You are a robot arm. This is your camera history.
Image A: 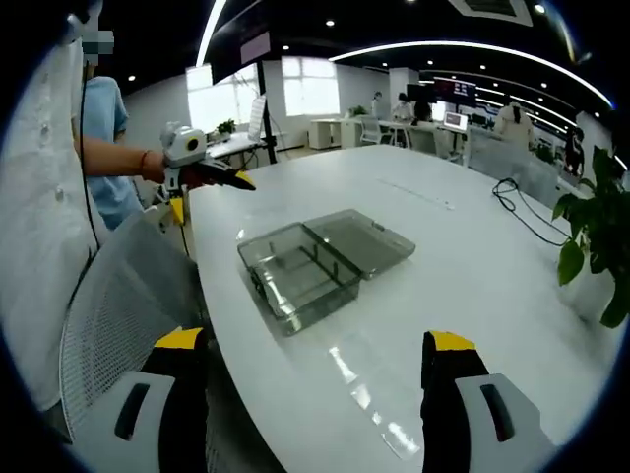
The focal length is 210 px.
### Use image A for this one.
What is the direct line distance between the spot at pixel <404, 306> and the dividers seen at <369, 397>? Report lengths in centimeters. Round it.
Straight-line distance, the spot at pixel <404, 306> to the dividers seen at <369, 397>: 13 cm.

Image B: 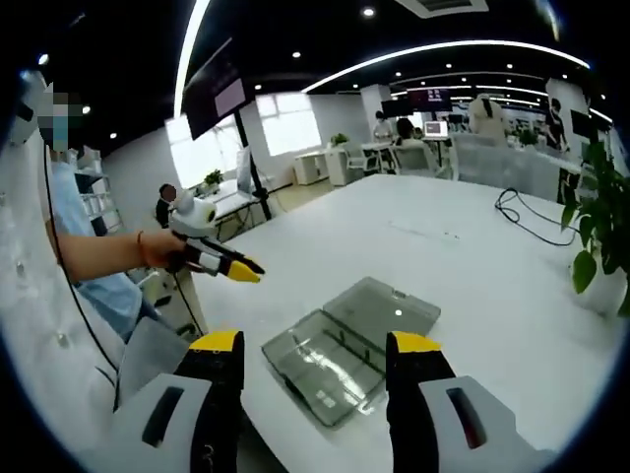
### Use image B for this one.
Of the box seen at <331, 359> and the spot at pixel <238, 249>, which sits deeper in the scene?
Of the box seen at <331, 359> and the spot at pixel <238, 249>, the one sitting further away is the spot at pixel <238, 249>.

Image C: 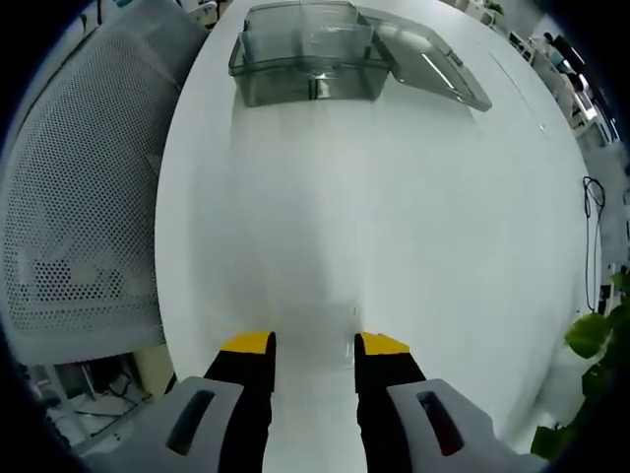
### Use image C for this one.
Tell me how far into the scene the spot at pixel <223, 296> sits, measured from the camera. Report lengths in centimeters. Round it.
The distance from the camera to the spot at pixel <223, 296> is 12 cm.

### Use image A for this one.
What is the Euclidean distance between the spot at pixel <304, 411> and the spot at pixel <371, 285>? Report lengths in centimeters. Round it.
Straight-line distance, the spot at pixel <304, 411> to the spot at pixel <371, 285>: 19 cm.

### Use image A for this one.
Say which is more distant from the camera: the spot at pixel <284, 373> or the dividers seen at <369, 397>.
Of the spot at pixel <284, 373> and the dividers seen at <369, 397>, the more remote from the camera is the spot at pixel <284, 373>.

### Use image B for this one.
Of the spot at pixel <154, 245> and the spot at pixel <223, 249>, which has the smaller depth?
In the depth comparison of the spot at pixel <154, 245> and the spot at pixel <223, 249>, the closer one is the spot at pixel <154, 245>.

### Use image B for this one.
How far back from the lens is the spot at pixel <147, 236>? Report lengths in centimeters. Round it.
The picture puts the spot at pixel <147, 236> at a depth of 26 cm.

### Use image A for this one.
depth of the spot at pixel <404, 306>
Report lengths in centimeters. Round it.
From where the picture was taken, the spot at pixel <404, 306> is about 25 cm away.

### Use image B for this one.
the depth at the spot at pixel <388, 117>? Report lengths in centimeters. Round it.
The spot at pixel <388, 117> appears at a camera distance of 324 cm.

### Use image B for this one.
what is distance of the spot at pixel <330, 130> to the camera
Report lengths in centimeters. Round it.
The distance from the camera to the spot at pixel <330, 130> is 552 cm.

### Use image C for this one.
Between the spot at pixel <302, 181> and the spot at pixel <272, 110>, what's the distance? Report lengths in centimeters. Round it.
The spot at pixel <302, 181> and the spot at pixel <272, 110> are 7 cm apart.

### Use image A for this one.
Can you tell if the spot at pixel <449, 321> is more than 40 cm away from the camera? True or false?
False.

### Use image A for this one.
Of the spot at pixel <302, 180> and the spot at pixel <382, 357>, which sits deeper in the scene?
From the camera's viewpoint, the farther of the spot at pixel <302, 180> and the spot at pixel <382, 357> is the spot at pixel <302, 180>.

